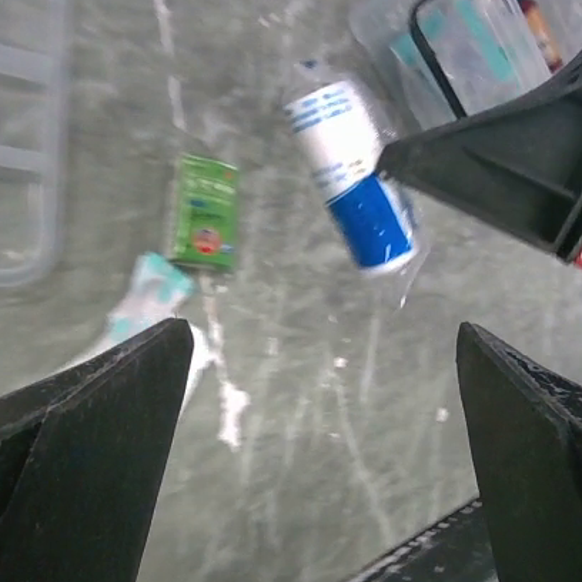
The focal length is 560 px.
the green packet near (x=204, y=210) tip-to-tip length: 5.8 centimeters
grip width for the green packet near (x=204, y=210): 3.4 centimeters
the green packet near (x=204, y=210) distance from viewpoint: 29.6 centimeters
